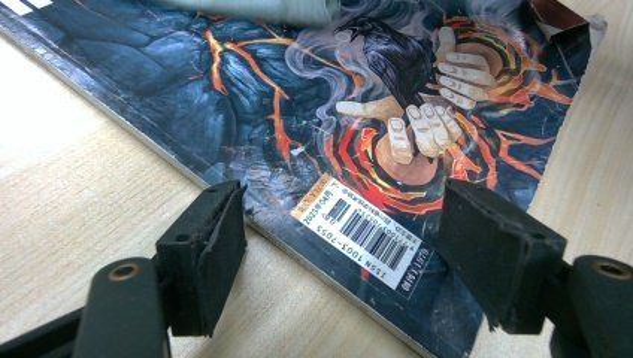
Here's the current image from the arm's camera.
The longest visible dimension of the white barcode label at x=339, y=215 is 4 cm.
